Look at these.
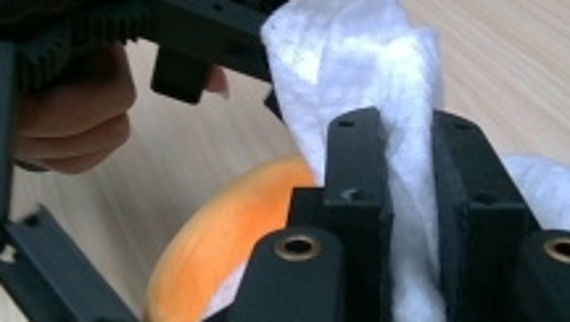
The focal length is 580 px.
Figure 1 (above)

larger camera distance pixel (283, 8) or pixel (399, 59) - Pixel (283, 8).
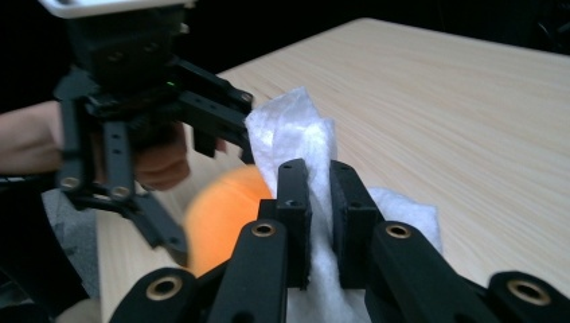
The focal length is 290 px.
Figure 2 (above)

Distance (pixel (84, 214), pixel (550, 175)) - 63 inches.
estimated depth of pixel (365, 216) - 3 inches.
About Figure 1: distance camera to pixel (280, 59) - 5 inches.
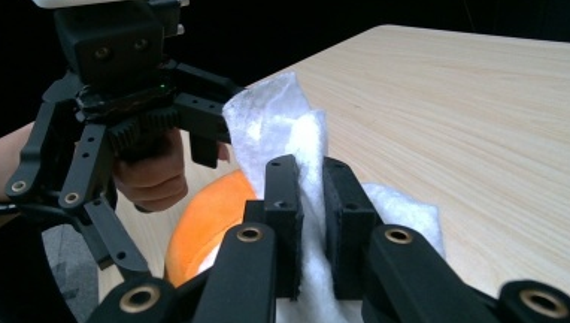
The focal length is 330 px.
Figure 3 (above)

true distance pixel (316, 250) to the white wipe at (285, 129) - 2 inches.
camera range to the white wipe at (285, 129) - 5 inches.
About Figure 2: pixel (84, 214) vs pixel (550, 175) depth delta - 43 inches.
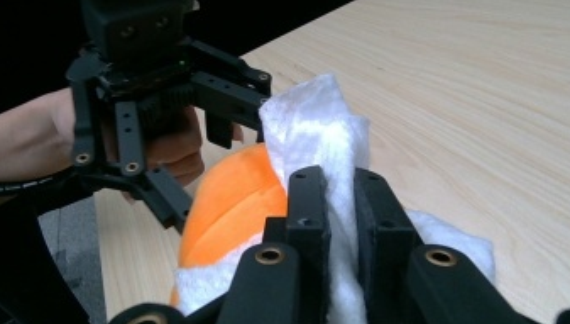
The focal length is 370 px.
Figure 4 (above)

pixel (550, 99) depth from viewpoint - 12 inches.
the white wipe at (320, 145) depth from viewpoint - 5 inches.
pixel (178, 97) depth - 8 inches.
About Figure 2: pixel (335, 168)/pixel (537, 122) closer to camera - Pixel (335, 168).
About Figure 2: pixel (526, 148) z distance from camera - 11 inches.
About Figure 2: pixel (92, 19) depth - 5 inches.
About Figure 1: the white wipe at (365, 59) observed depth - 4 inches.
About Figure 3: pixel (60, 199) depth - 5 inches.
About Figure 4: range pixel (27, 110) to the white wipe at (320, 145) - 10 inches.
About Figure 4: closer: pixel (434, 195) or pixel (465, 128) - Pixel (434, 195).
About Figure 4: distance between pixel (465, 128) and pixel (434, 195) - 3 inches.
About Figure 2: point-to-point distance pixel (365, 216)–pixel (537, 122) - 13 inches.
